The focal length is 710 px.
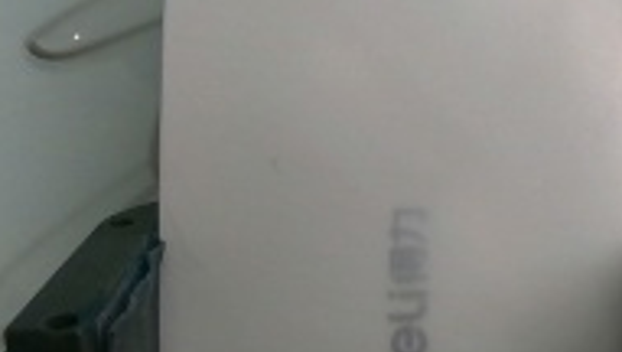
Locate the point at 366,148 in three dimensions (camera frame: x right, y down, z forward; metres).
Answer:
(0.007, -0.003, 0.088)

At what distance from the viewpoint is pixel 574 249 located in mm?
86

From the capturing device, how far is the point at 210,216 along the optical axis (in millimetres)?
89

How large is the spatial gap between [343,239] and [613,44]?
4.2 centimetres

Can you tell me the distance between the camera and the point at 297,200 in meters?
0.088

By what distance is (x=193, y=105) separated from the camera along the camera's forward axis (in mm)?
90

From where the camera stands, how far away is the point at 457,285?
8.6 cm

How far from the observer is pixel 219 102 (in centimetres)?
9.0

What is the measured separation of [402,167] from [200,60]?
1.12 inches

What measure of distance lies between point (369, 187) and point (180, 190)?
0.023 m

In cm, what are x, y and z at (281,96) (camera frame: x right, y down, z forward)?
(-0.4, -1.0, 8.9)

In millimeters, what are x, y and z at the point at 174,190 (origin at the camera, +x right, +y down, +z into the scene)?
(-17, 2, 89)

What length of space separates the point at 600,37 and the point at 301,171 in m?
0.041

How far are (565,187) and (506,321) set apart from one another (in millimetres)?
18

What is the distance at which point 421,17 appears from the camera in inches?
3.52

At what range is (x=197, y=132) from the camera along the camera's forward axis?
3.52 inches

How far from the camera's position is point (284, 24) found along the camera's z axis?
3.54 inches
